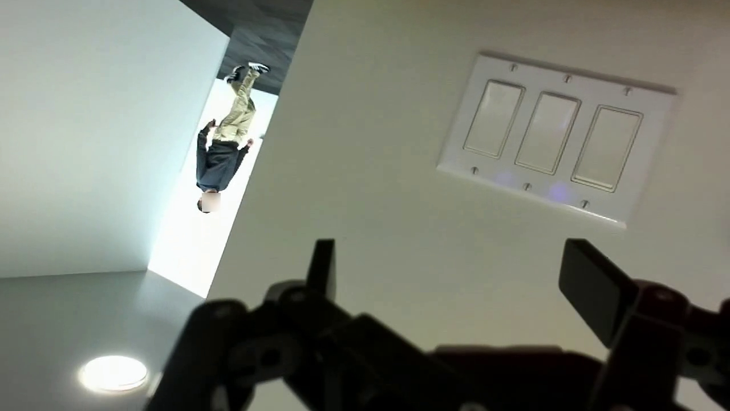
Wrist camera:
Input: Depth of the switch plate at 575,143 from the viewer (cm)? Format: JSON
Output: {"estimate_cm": 35.0}
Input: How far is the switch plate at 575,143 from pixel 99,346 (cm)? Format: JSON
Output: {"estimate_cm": 312.5}
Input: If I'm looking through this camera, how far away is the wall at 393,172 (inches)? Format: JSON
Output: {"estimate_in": 15.7}
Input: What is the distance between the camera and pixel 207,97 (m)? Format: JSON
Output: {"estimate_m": 4.166}
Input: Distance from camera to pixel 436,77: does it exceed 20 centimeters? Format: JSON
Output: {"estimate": true}
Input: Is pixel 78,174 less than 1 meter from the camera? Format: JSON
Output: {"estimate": false}
